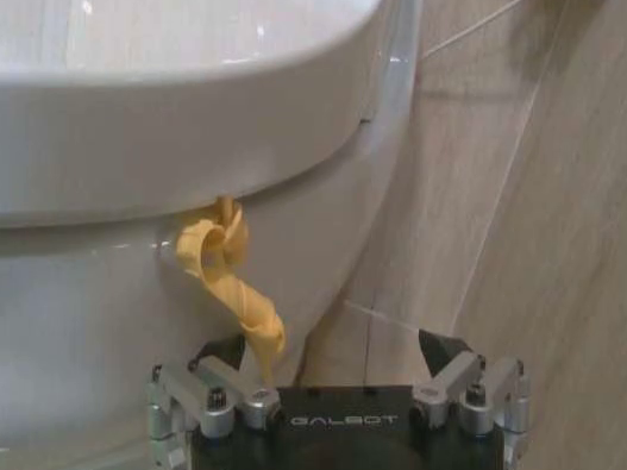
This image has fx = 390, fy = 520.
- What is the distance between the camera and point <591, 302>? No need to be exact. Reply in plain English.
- Roughly 43 centimetres from the viewpoint.
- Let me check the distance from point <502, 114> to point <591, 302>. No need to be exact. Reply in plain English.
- It comes to 30 centimetres.
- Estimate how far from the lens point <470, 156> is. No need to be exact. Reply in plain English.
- The camera is 67 centimetres from point <470, 156>.
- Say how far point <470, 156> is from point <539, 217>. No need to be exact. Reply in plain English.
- I'd say 14 centimetres.
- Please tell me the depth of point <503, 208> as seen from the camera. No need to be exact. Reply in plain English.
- It's about 70 centimetres away.
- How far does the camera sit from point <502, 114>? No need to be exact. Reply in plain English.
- It's 65 centimetres away.
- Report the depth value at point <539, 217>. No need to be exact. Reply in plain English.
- Its depth is about 60 centimetres.
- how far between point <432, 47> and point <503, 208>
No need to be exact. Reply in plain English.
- Close to 25 centimetres.
